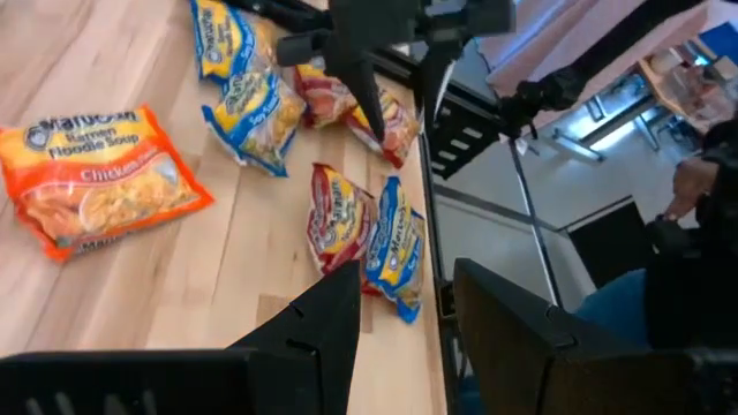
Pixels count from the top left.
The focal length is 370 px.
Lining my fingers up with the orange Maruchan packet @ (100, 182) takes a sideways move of 0.24 m left.
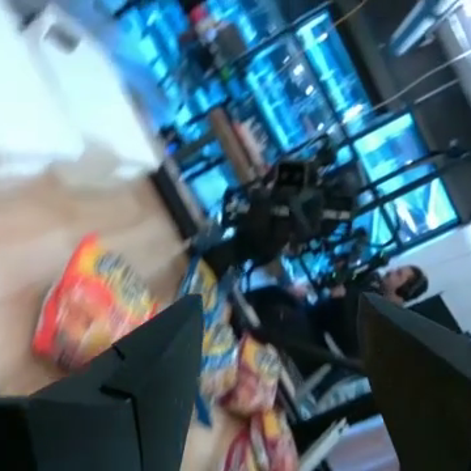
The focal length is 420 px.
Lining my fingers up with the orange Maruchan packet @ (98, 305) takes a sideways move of 0.14 m left.
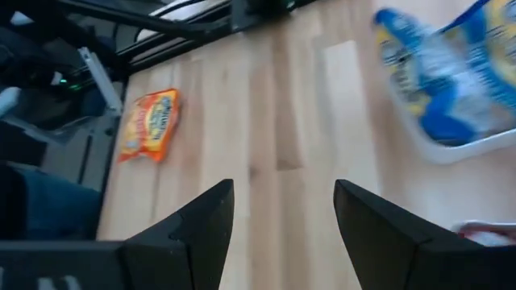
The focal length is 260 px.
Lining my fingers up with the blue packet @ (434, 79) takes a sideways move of 0.13 m right.
